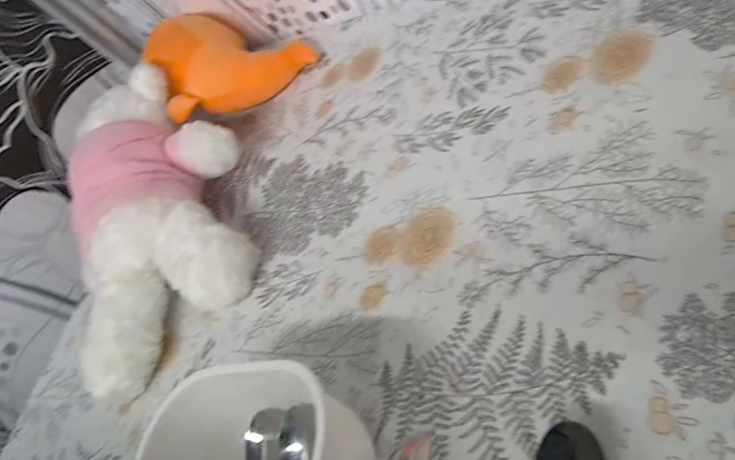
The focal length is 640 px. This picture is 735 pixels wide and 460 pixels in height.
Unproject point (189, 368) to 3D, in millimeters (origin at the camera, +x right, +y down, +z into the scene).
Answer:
(-147, 107, 552)

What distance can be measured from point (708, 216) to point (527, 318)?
10.9 cm

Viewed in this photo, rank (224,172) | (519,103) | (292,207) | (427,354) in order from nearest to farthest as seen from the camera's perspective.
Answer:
1. (427,354)
2. (519,103)
3. (292,207)
4. (224,172)

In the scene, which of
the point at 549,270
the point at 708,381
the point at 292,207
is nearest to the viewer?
the point at 708,381

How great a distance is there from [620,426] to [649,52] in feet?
0.72

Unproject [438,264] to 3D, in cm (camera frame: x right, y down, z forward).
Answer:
(4.9, 2.0, 42.5)

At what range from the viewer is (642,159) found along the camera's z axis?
360 mm

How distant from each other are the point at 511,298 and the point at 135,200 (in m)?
0.36

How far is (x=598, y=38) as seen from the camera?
0.42 m

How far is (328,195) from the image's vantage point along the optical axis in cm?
53.6

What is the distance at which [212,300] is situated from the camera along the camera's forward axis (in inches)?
20.91

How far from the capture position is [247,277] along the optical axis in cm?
53.3

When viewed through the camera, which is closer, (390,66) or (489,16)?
(489,16)

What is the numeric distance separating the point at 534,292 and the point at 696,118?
0.428 ft

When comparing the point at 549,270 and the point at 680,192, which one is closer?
the point at 680,192

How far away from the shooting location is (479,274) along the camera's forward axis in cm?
40.0

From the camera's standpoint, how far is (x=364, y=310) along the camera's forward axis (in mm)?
449

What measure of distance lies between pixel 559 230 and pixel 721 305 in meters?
0.10

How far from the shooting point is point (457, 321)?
1.295 feet

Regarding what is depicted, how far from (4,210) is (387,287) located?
533mm

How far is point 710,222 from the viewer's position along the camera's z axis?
31.8cm

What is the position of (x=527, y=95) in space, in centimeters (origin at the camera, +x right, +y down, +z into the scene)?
(11.5, -8.9, 44.1)

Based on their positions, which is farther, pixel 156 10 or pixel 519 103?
pixel 156 10
